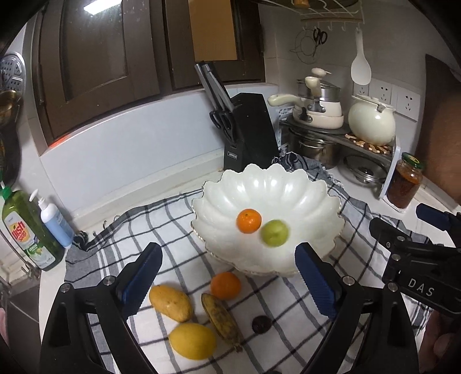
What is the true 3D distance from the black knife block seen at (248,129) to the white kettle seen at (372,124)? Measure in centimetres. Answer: I'd say 35 centimetres.
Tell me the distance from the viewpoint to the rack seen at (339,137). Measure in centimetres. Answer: The rack seen at (339,137) sits about 41 centimetres away.
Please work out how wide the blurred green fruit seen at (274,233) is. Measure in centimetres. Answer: 5 centimetres or so.
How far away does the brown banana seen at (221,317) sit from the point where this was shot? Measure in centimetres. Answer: I'd estimate 20 centimetres.
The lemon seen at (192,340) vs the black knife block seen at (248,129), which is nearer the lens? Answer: That would be the lemon.
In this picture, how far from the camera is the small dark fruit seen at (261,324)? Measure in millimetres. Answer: Around 192 millimetres.
